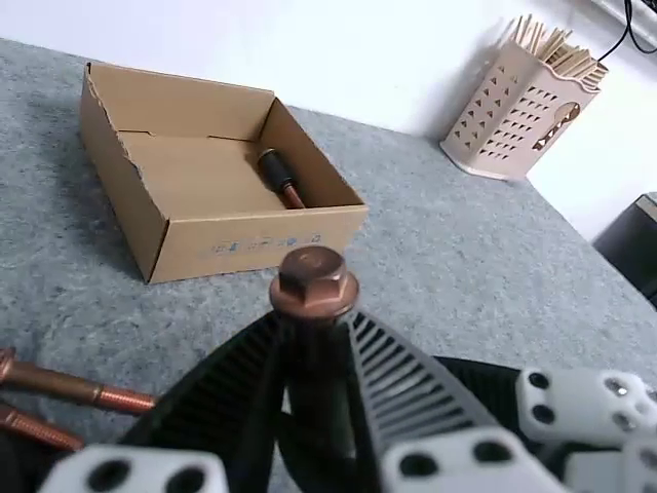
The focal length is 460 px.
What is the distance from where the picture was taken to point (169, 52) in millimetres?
436

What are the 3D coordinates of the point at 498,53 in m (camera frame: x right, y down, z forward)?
(0.218, -0.247, 0.597)

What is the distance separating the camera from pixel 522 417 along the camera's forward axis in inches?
4.71

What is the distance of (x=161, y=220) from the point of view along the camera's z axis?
235 mm

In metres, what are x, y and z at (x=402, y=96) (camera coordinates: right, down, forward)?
(0.094, -0.190, 0.586)

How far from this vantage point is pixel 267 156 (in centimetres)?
38.7

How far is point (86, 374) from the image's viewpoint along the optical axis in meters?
0.212

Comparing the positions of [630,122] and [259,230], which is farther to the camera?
[630,122]

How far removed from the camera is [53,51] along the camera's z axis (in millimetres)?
388

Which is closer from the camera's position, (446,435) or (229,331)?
(446,435)

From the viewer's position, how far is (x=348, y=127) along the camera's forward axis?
558 millimetres

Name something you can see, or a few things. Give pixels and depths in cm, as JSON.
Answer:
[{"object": "cardboard box", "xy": [236, 240], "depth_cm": 27.3}]

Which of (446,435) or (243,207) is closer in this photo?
(446,435)

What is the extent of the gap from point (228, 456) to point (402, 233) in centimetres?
36.8

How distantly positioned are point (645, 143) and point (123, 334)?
101.3cm

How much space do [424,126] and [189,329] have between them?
0.488 metres

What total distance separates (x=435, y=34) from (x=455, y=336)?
36.5cm

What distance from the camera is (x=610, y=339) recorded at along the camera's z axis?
18.42 inches
